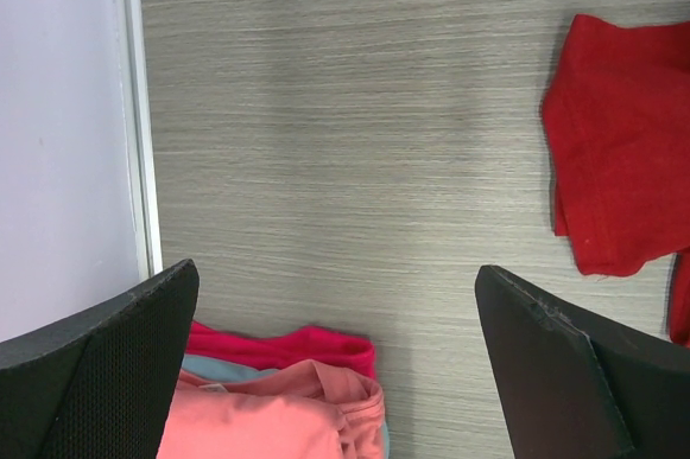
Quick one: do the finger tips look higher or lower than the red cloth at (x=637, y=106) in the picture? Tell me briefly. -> In the picture, the finger tips appear lower than the red cloth at (x=637, y=106).
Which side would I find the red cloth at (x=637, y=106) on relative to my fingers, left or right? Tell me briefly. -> I'm going with right.
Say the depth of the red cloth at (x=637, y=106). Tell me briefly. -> It's roughly 30.9cm from the lens.
